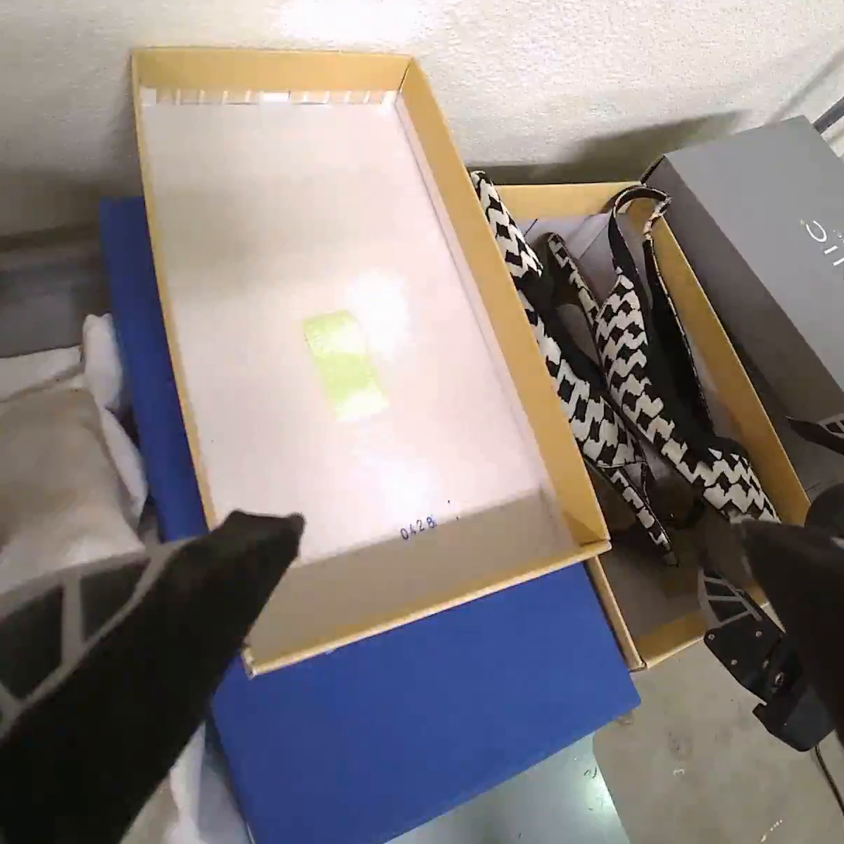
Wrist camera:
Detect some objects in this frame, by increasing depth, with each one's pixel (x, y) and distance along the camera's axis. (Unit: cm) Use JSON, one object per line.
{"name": "yellow sticky note", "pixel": [336, 341], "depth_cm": 31.2}
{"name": "open cardboard box", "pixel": [355, 352], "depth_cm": 31.4}
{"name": "black white patterned strap", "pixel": [607, 443], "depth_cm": 37.7}
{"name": "black white patterned strap", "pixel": [650, 376], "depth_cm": 38.7}

